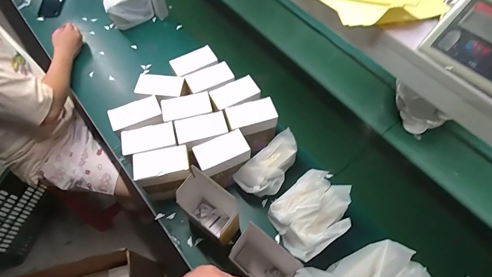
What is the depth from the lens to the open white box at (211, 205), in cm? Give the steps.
Opposite edges: (180, 185), (238, 230)
Physical size across the line of sight: about 16.3 cm
Size in the image = sqrt((238 - 180)^2 + (230 - 185)^2) = 73 px
Focal length: about 280 px
Distance from the camera = focal length * physical size / size in the image = 280 * 16.3 / 73 = 62.5 cm
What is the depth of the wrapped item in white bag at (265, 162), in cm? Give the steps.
Opposite edges: (240, 187), (295, 138)
Physical size across the line of sight: about 19.0 cm
Size in the image = sqrt((295 - 240)^2 + (187 - 138)^2) = 74 px
Distance from the camera = focal length * physical size / size in the image = 280 * 19.0 / 74 = 71.9 cm
